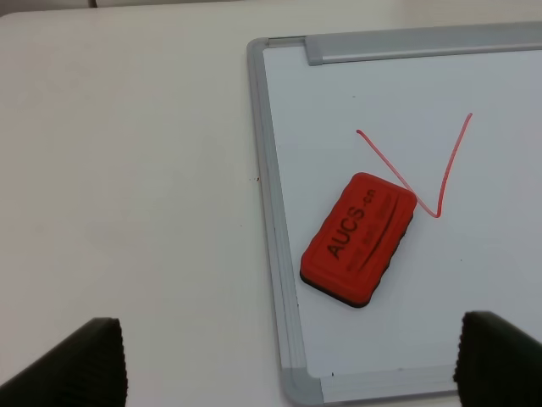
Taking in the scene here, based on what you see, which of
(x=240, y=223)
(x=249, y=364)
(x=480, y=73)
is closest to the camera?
(x=249, y=364)

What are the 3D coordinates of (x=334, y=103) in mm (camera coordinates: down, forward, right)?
(-100, 532, 67)

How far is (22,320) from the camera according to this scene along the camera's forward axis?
385 millimetres

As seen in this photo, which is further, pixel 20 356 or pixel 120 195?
pixel 120 195

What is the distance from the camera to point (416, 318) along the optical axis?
387 mm

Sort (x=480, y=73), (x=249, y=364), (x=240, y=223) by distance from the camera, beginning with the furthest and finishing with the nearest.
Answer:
(x=480, y=73) → (x=240, y=223) → (x=249, y=364)

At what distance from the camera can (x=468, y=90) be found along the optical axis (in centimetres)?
54.1

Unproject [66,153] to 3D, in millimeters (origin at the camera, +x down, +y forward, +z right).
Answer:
(-44, 491, -193)

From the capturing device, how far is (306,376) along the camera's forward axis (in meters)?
0.36

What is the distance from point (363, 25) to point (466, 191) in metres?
0.26

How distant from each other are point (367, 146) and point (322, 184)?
65 mm

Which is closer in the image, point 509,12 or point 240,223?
point 240,223

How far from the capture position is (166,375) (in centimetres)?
36.0

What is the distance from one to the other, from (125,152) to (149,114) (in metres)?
0.05

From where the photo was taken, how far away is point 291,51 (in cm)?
58.5

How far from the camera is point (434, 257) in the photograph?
420 mm

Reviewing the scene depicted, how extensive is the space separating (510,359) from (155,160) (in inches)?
16.74

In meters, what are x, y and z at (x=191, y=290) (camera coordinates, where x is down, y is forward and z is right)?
(0.070, 0.401, -0.061)

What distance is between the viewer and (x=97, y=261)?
417 mm

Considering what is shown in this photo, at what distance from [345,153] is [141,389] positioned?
27.2cm

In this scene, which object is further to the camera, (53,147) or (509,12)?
(509,12)

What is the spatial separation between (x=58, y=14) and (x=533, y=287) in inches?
23.39

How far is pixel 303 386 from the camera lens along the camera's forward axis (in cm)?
35.3
